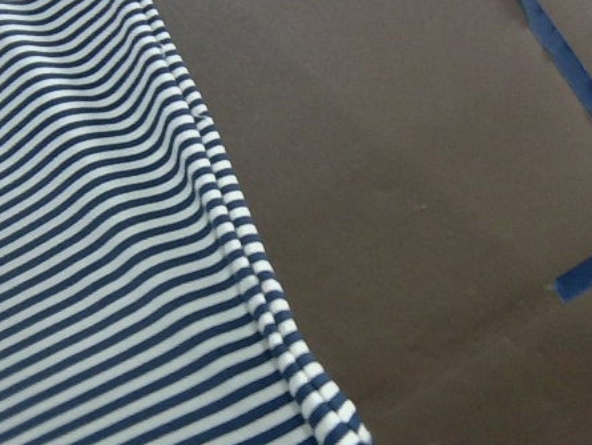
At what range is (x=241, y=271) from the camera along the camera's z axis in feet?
0.668

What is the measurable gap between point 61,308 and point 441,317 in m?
0.145

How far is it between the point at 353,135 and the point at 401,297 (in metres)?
0.070

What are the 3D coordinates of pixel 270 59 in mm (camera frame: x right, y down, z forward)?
(-11, -71, 265)

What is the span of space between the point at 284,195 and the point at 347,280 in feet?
0.143

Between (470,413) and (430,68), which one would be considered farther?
(430,68)

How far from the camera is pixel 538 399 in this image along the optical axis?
0.243m

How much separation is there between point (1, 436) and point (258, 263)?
109mm

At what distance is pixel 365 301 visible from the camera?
0.816 ft

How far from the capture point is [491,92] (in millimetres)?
262

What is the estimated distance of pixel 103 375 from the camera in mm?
212

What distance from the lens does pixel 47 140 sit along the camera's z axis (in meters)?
0.245

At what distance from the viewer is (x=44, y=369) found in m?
0.221

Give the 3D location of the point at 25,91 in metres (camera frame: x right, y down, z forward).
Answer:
(-0.111, -0.054, 0.251)

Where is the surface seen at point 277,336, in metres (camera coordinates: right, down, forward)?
(-0.006, 0.035, 0.191)

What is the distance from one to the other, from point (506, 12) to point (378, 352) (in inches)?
6.22

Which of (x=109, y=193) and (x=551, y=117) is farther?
(x=551, y=117)

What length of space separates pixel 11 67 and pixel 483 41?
202 millimetres

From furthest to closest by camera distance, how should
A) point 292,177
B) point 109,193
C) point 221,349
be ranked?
point 292,177
point 109,193
point 221,349

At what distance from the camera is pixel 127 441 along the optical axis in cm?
19.9

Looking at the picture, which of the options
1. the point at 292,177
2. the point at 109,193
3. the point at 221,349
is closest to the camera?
the point at 221,349

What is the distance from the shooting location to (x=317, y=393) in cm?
17.6

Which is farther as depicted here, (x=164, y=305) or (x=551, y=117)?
(x=551, y=117)
